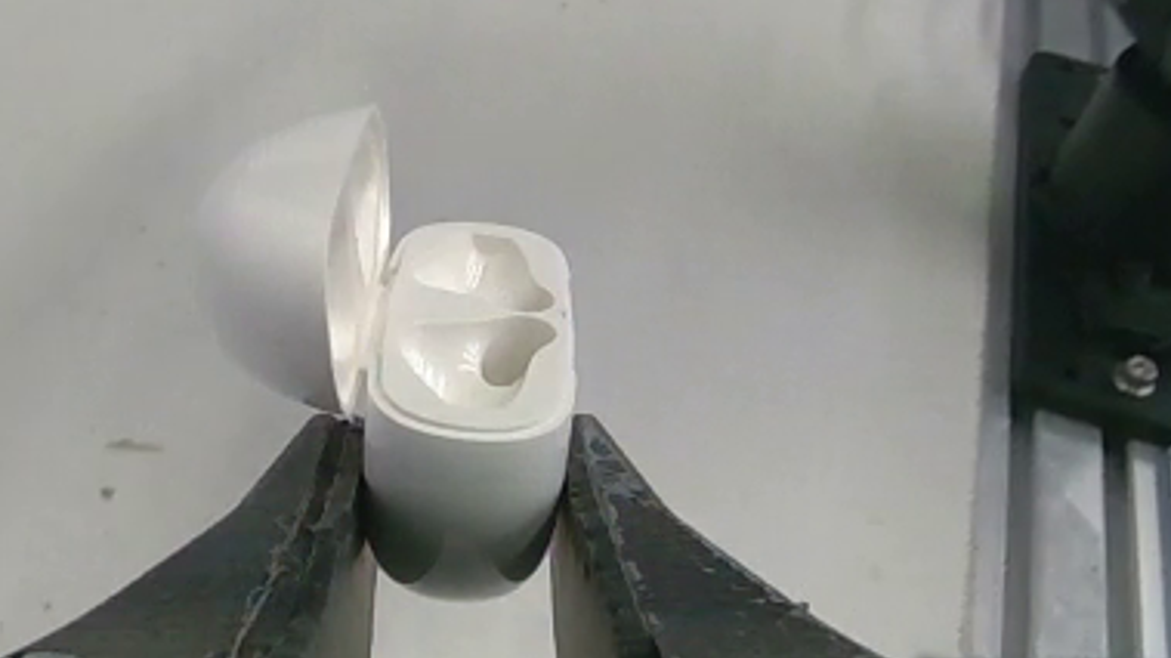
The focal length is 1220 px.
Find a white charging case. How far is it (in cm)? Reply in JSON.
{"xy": [434, 341], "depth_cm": 12.4}
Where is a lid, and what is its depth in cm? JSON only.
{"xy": [295, 217], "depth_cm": 11.5}
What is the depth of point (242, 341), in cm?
11.7
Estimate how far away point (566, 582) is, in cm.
11.9
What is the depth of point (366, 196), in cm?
12.7
